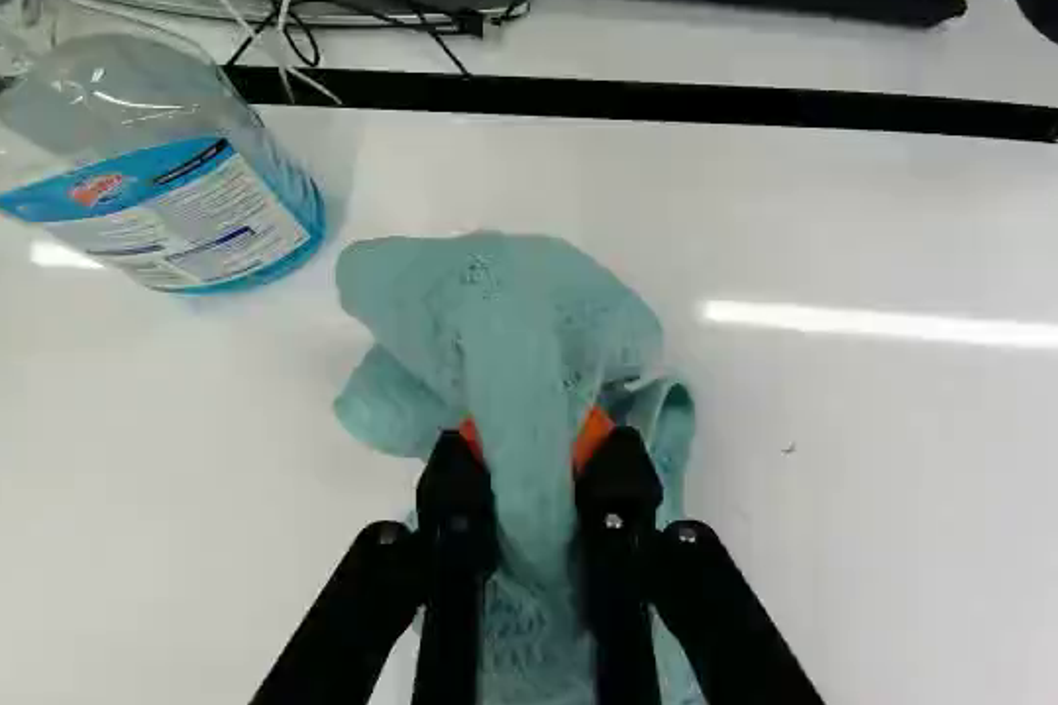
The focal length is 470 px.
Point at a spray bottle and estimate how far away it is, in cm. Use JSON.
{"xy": [211, 218], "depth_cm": 22.3}
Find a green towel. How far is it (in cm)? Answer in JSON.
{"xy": [509, 305], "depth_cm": 12.7}
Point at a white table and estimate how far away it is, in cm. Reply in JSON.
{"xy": [949, 533], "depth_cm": 25.3}
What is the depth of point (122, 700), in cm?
23.4
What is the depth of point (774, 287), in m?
0.29
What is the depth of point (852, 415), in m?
0.27
